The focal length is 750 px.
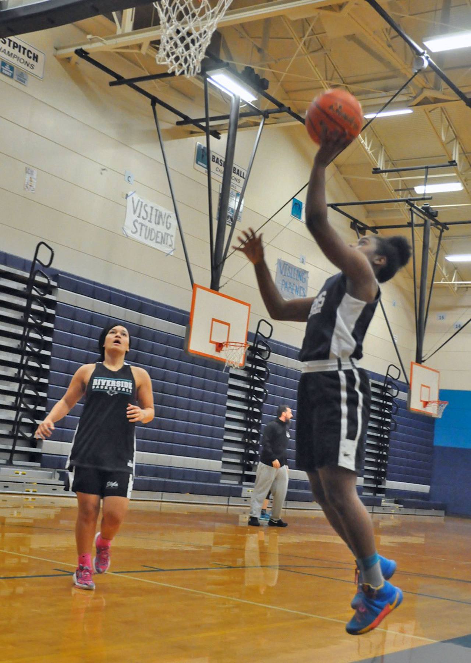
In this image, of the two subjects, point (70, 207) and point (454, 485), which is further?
point (454, 485)

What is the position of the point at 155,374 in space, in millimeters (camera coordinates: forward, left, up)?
(12148, 1295, -690)

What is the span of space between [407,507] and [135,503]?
10.1 meters

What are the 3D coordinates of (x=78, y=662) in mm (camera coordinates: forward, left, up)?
(2904, 603, -1276)

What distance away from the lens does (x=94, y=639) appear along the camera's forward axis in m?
3.31

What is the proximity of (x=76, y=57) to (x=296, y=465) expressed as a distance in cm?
936

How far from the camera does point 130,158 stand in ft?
39.7

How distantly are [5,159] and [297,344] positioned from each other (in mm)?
8018

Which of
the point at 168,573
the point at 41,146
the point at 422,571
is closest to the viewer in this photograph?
the point at 168,573

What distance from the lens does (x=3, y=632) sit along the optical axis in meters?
3.20

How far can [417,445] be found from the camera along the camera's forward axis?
2095 cm

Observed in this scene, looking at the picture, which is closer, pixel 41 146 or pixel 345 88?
pixel 41 146

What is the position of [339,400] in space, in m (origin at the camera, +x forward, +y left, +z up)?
(3.11, -0.43, -0.28)

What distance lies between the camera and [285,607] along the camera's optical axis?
4.58 meters

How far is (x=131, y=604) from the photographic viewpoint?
13.6ft

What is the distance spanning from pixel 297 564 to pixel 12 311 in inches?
214

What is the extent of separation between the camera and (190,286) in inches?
521

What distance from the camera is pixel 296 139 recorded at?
1612 centimetres

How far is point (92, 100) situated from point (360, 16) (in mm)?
4405

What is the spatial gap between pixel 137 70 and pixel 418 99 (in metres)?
4.94

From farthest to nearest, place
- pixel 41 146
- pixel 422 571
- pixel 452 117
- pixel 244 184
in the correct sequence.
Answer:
pixel 452 117 → pixel 244 184 → pixel 41 146 → pixel 422 571

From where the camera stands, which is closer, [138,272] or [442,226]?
[138,272]

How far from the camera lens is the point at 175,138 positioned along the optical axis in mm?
13039
